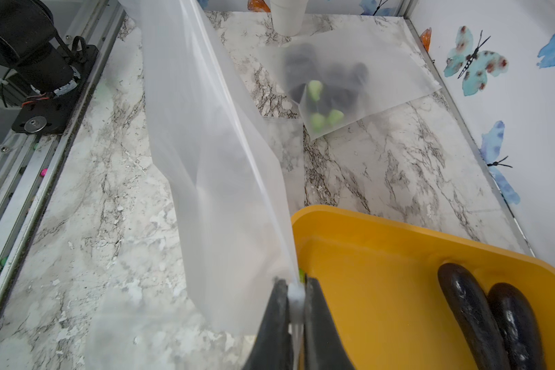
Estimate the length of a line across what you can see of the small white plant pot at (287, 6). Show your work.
Physical size ≈ 7.6 cm
Edge pixels: (270, 2), (304, 12)
Size in pixels = √((304 - 270)² + (12 - 2)²) = 35 px
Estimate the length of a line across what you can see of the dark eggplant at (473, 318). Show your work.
Physical size ≈ 3.9 cm
Edge pixels: (459, 325), (490, 310)
Size in pixels = √((490 - 459)² + (325 - 310)²) = 34 px
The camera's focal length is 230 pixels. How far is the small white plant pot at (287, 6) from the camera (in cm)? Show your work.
Distance from the camera = focal length · physical size / size in pixels = 230 · 7.6 / 35 = 49.9 cm
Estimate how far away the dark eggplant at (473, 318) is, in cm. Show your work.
Distance from the camera = focal length · physical size / size in pixels = 230 · 3.9 / 34 = 26.4 cm
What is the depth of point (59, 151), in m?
0.360
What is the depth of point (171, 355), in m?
0.261
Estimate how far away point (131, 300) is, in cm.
28.2
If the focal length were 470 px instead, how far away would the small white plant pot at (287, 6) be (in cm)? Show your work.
Distance from the camera = focal length · physical size / size in pixels = 470 · 7.6 / 35 = 102.1 cm
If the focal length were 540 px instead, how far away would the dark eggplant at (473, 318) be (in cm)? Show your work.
Distance from the camera = focal length · physical size / size in pixels = 540 · 3.9 / 34 = 61.9 cm
